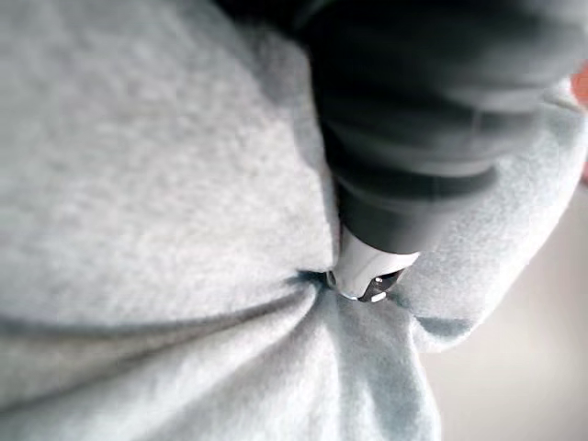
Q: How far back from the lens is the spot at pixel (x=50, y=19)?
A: 1.4 inches
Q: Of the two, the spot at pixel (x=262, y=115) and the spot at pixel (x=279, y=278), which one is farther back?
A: the spot at pixel (x=279, y=278)
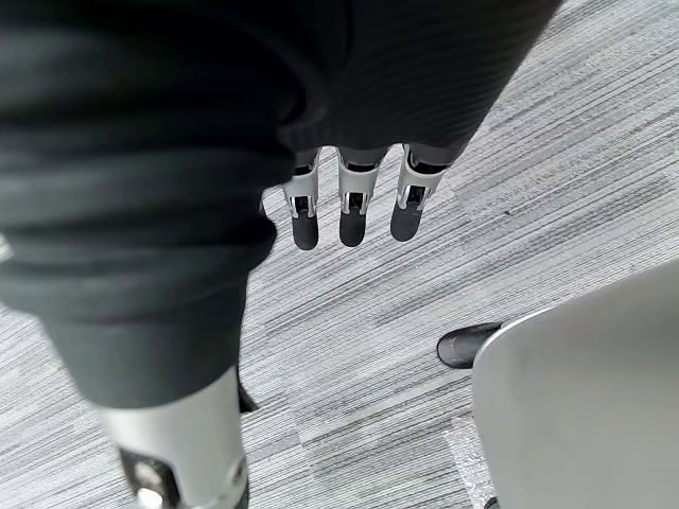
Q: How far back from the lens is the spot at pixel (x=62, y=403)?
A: 33.9 inches
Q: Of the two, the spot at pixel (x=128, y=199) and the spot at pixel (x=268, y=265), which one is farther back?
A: the spot at pixel (x=268, y=265)
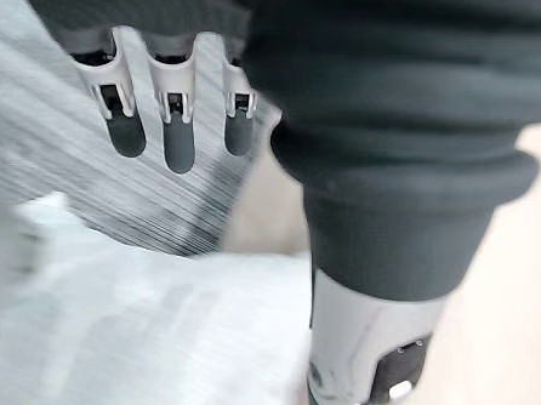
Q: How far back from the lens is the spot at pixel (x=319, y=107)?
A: 2.4 inches
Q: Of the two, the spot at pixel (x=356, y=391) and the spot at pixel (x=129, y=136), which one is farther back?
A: the spot at pixel (x=129, y=136)
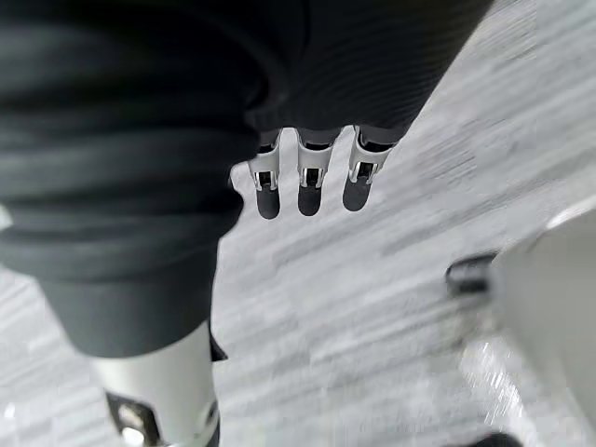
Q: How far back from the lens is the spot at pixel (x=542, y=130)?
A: 19.9 inches
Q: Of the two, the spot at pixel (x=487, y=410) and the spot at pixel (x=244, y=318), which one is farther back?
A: the spot at pixel (x=244, y=318)
